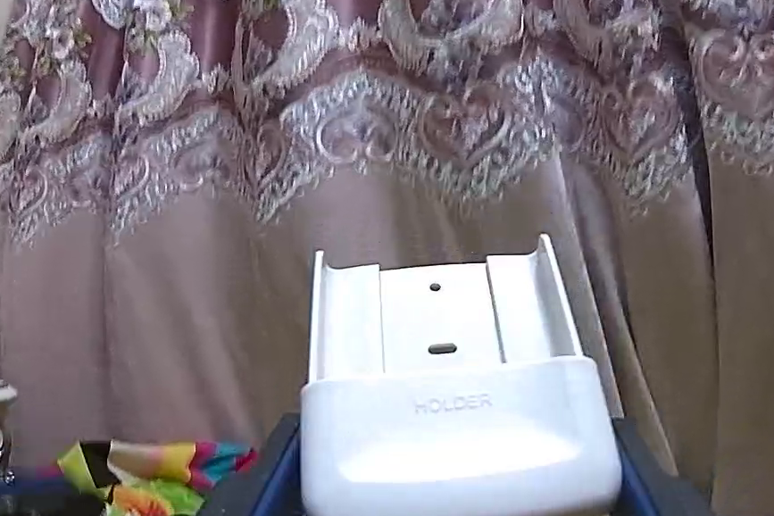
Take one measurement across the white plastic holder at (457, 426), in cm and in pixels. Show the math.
True size ≈ 5.8 cm
Edge pixels: (301, 408), (602, 387)
Size in pixels = √((602 - 301)² + (408 - 387)²) = 302 px
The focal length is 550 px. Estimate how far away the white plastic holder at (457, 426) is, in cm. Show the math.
Depth = focal length · true size / size in pixels = 550 · 5.8 / 302 = 10.6 cm
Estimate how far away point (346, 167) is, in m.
0.70
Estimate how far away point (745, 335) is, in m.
0.53
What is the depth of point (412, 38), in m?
0.65
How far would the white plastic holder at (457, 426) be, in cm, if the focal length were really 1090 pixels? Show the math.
Depth = focal length · true size / size in pixels = 1090 · 5.8 / 302 = 20.9 cm
